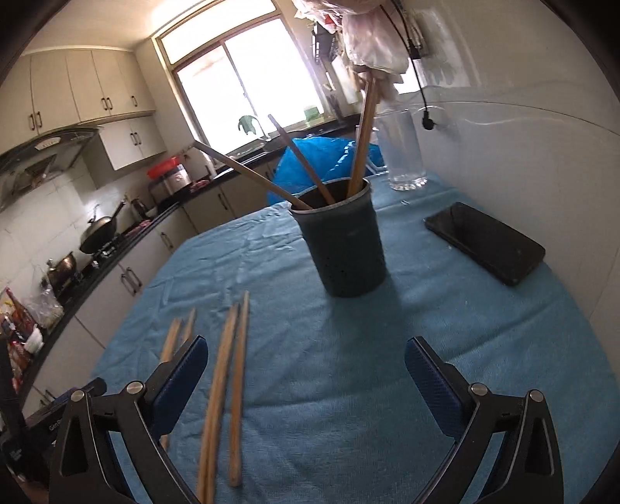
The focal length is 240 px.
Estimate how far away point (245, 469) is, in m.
0.125
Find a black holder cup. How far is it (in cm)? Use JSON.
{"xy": [341, 233], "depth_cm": 19.9}
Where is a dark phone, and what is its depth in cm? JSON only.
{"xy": [498, 247], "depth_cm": 19.5}
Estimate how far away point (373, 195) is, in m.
0.431
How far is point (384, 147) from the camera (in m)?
0.386
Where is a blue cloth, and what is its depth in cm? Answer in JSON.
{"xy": [339, 424], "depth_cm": 14.0}
